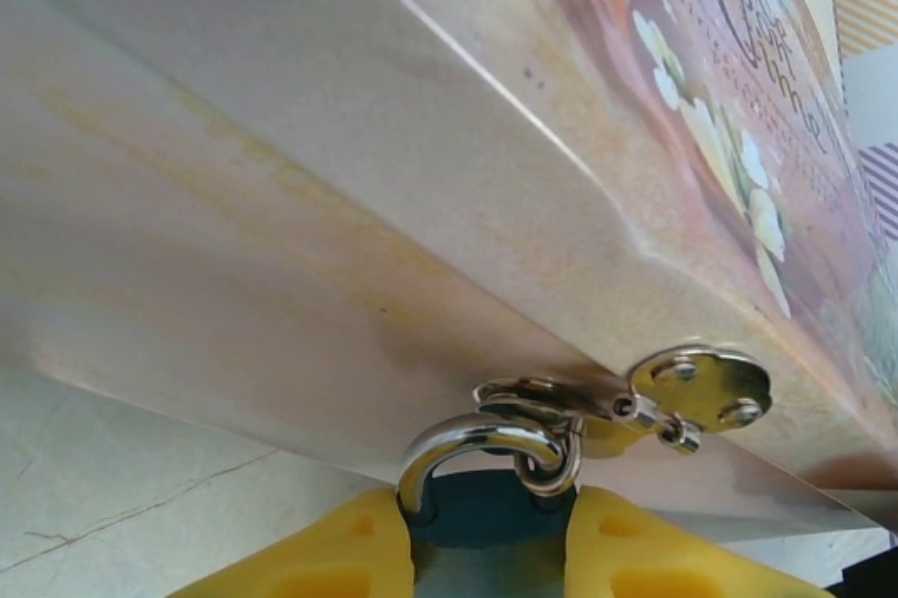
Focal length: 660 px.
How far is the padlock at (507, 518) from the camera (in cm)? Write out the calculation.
Actual size ≈ 2.1 cm
Edges: (406, 518), (568, 518)
Apparent size = 568 − 406 = 162 px
Depth = focal length × actual size ÷ apparent size = 660 × 2.1 ÷ 162 = 8.6 cm
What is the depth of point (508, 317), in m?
0.067
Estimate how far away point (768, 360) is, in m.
0.070
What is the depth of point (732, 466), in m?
0.114
